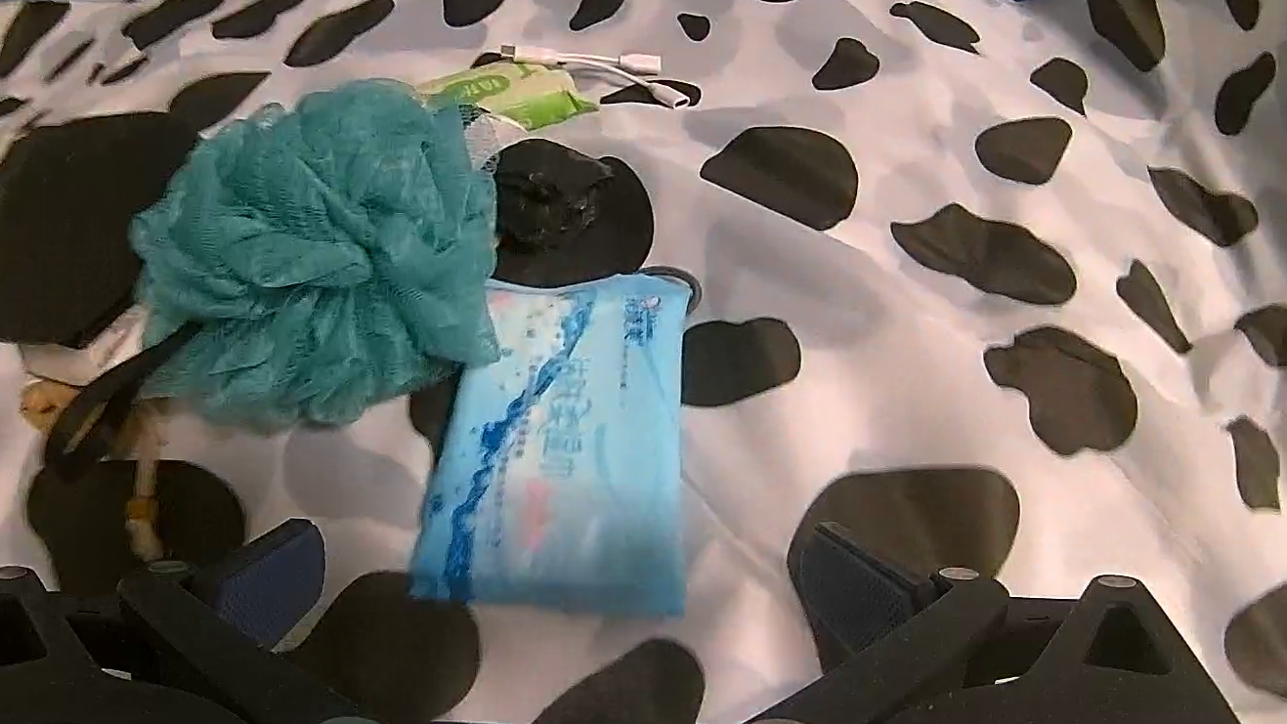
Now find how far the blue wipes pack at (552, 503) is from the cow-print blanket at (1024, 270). It's about 22 centimetres.
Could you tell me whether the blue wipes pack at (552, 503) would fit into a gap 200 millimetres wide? Yep.
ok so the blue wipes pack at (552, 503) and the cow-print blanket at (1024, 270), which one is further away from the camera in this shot The cow-print blanket, it's more distant.
